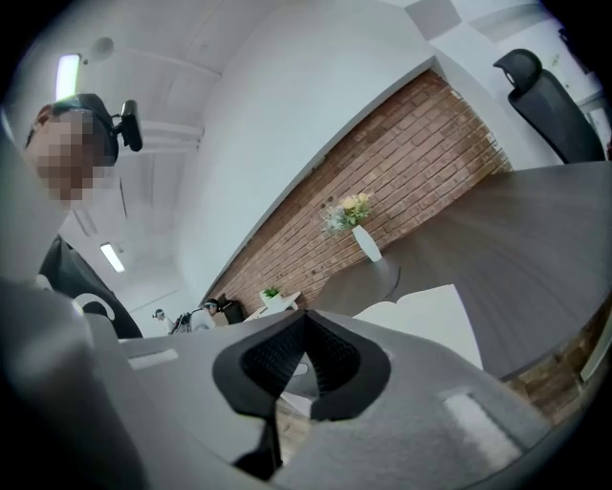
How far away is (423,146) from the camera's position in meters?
0.544

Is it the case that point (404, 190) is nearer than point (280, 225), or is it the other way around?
point (404, 190)

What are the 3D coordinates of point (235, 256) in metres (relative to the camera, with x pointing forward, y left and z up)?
(1.445, 0.752, -0.157)

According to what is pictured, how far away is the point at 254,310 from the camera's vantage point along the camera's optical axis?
1753 millimetres

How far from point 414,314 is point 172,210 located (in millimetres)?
3407

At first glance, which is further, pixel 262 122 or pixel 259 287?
pixel 259 287

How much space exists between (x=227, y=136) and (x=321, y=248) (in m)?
1.255

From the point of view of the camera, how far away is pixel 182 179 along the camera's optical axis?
5.531 feet

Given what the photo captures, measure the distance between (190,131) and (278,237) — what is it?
1518 mm

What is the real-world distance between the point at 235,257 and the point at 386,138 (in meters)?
1.779

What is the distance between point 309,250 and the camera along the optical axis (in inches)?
41.87

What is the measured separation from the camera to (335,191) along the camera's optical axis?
2.799ft

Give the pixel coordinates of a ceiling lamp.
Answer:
(68, 74)

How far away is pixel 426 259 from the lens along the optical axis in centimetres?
38.8

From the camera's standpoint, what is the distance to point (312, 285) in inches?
44.98

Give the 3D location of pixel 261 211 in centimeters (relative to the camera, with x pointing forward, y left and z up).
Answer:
(102.4, 32.9, 21.4)

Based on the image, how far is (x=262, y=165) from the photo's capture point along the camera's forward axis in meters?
0.908
